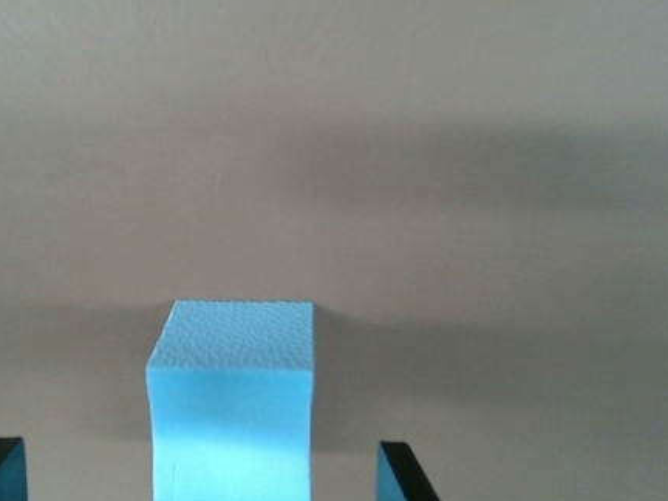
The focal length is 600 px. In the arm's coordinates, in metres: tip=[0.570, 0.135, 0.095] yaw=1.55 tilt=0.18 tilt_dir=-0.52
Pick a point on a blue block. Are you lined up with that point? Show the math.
Blue block: at (231, 370)
Where the gripper would land: (224, 380)
Offset right in the image ~ 0.003 m
Offset up in the image ~ 0.003 m
Image right, in the arm's axes = (cos(yaw), sin(yaw)) = (cos(1.55), sin(1.55)) = (0.021, 1.000)
Image up, in the arm's axes = (-sin(yaw), cos(yaw)) = (-1.000, 0.021)
Move = offset right * image right + offset up * image up = 0.003 * (0.021, 1.000) + 0.003 * (-1.000, 0.021) = (-0.003, 0.003) m
Goal = tip + move = (0.570, 0.135) + (-0.003, 0.003) = (0.567, 0.138) m
Length of the move = sqrt((-0.003)**2 + 0.003**2) = 0.004 m
Lined up (within 0.02 m)? 0.004 < 0.02, so yes
